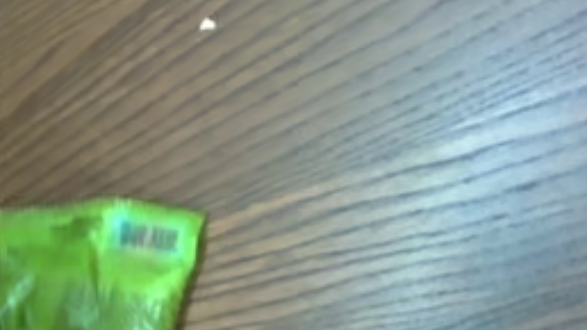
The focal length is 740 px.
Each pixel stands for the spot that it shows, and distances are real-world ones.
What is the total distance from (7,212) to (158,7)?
0.139 metres

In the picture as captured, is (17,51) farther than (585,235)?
Yes

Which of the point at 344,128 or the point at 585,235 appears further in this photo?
the point at 344,128

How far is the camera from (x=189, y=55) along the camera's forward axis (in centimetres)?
36.0

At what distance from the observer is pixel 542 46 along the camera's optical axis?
30.9cm

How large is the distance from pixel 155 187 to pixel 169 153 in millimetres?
18

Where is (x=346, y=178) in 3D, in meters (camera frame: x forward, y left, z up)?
(0.331, -0.022, -0.006)

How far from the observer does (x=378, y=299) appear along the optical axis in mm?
323

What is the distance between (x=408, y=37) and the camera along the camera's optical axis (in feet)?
1.071

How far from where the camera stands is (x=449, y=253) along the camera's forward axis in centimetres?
31.5

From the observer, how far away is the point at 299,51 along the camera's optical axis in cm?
34.2

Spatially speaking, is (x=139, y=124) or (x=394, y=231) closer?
(x=394, y=231)

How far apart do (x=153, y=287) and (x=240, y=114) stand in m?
0.090

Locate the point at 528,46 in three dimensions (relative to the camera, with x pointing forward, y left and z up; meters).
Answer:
(0.311, -0.088, 0.044)

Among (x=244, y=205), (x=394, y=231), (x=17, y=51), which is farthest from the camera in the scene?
(x=17, y=51)

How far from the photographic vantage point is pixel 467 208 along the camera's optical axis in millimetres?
314

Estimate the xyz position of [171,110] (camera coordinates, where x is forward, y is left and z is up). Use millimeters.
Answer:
(362, 60, 27)

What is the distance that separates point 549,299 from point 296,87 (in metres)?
0.135

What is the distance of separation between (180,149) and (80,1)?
100 millimetres

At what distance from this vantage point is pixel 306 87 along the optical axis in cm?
34.0

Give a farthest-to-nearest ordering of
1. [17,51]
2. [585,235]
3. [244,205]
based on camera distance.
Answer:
[17,51]
[244,205]
[585,235]

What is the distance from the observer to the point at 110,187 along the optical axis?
1.219ft
